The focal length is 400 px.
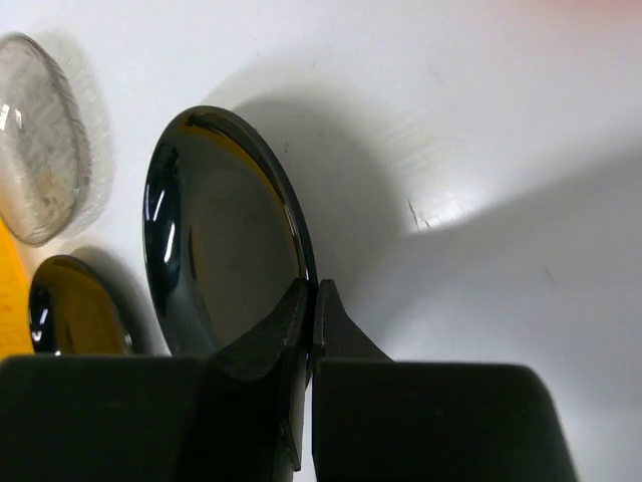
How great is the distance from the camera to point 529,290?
0.155 meters

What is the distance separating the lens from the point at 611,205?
0.138m

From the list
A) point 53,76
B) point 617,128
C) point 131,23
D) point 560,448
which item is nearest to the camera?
point 560,448

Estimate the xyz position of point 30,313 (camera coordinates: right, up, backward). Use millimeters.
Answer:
(-249, -63, -324)

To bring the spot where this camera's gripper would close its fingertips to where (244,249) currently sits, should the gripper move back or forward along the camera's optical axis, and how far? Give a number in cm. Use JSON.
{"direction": "forward", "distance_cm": 4.7}

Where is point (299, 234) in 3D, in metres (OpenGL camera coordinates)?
(-0.011, 0.001, -0.144)

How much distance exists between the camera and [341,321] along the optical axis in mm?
99

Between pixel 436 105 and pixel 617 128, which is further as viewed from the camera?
pixel 436 105

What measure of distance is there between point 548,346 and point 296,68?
0.167 m

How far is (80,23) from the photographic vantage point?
27.1 centimetres

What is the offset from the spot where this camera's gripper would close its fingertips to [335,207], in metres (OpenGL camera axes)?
(0.009, 0.034, -0.044)

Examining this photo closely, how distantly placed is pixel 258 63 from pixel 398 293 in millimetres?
137

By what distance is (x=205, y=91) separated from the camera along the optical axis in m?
0.224

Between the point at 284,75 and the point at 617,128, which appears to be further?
the point at 284,75

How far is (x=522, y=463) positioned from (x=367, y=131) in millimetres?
165

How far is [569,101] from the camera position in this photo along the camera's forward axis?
5.51 inches

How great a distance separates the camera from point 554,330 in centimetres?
15.3

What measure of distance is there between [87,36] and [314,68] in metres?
0.189

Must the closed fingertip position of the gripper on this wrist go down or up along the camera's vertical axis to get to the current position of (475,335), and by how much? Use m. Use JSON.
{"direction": "down", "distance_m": 0.023}

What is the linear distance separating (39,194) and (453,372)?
1.289 feet

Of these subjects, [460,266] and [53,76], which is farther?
[53,76]

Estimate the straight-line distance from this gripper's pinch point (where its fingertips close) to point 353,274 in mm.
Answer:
48

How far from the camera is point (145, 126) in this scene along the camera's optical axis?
25.3 centimetres

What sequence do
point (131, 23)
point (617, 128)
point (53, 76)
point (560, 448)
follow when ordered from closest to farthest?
point (560, 448)
point (617, 128)
point (131, 23)
point (53, 76)

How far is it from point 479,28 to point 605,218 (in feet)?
0.279

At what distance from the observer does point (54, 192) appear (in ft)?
1.034

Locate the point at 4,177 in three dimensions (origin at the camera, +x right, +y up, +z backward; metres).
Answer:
(-0.296, 0.055, -0.354)
